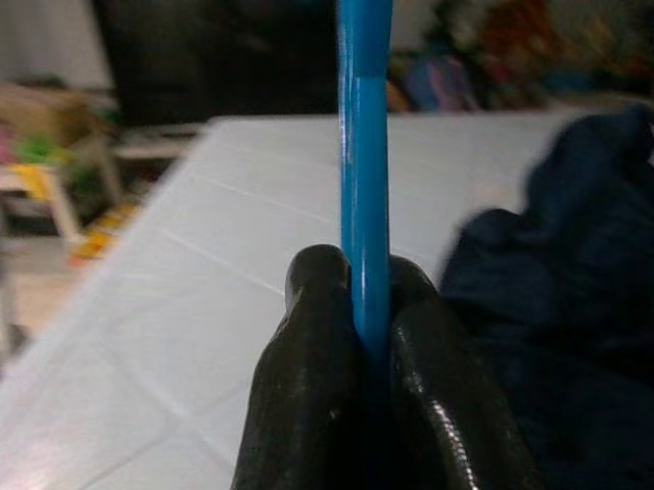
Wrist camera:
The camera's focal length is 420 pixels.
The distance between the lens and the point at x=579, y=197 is 20.6 centimetres.
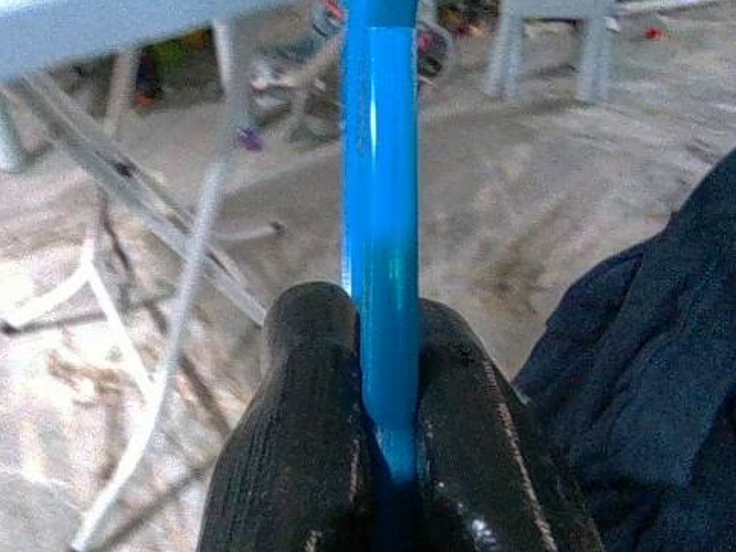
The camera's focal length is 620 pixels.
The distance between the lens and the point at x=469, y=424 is 6.2 centimetres.
